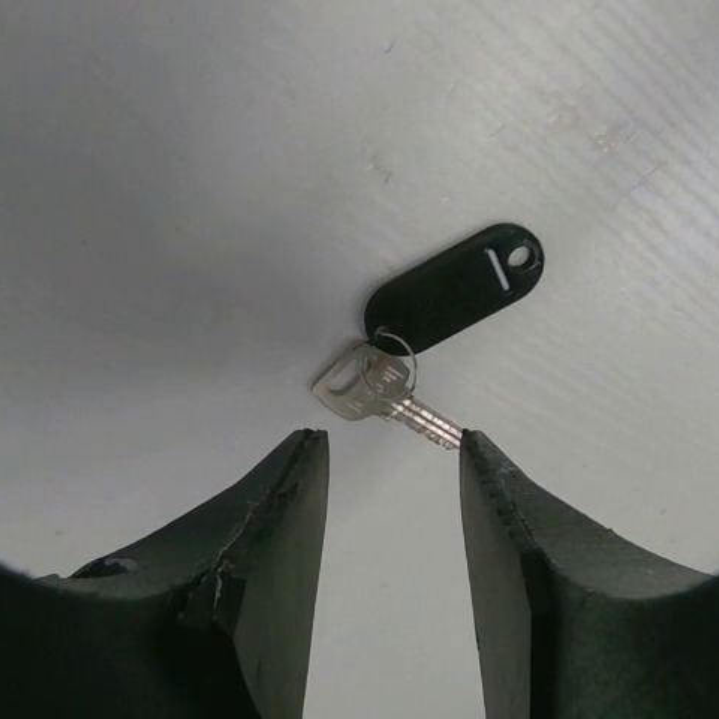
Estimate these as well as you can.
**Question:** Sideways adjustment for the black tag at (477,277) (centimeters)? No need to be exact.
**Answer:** right: 2

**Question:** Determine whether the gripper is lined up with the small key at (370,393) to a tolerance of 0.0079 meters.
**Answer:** no

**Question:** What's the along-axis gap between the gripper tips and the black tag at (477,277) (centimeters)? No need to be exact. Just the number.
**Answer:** 4

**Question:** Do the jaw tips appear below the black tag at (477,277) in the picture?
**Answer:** yes

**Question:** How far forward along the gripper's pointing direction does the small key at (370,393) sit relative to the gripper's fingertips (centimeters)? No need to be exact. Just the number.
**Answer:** 3

